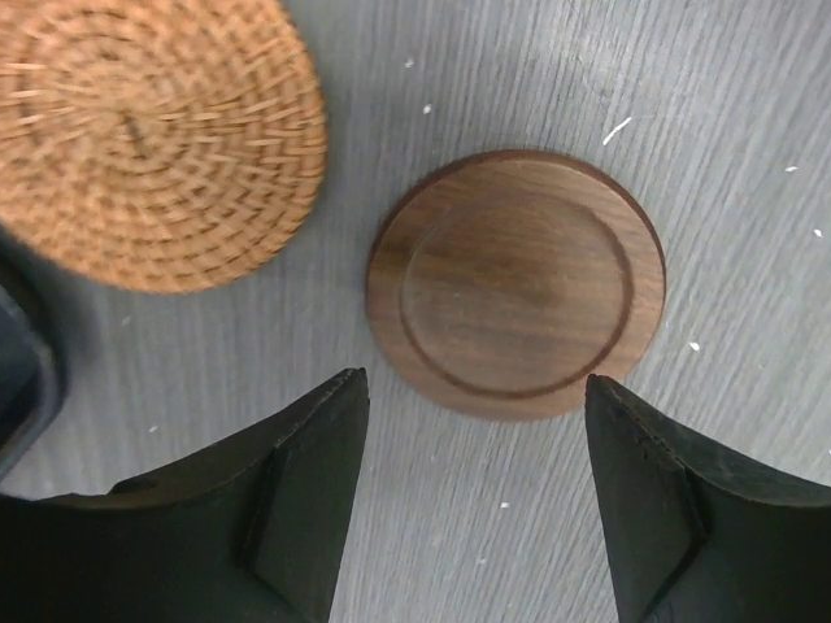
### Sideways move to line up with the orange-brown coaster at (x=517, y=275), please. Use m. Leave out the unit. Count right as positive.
+0.012

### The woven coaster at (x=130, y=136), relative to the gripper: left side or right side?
left

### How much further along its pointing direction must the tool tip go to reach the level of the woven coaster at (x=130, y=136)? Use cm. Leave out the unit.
4.5

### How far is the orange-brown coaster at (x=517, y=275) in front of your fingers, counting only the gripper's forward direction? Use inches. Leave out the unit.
1.3

